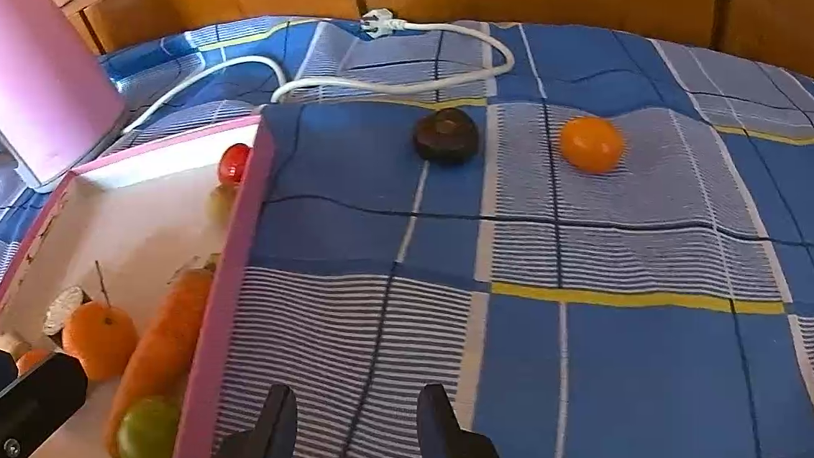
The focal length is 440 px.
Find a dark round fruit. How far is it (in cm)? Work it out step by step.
Pixel: (446, 134)
Endpoints: (413, 135), (479, 135)
Apparent span = 479 − 413 = 66 px
True span ≈ 3.9 cm
Distance from the camera = focal length × true span / apparent span = 440 × 3.9 / 66 = 26.0 cm
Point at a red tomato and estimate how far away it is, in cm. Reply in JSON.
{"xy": [231, 167], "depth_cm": 25.7}
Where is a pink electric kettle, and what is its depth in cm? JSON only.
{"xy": [27, 76], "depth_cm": 29.3}
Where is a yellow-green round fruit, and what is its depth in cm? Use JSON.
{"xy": [147, 430], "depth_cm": 14.8}
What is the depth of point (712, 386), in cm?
13.5
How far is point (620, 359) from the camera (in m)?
0.156
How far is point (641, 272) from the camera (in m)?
0.179
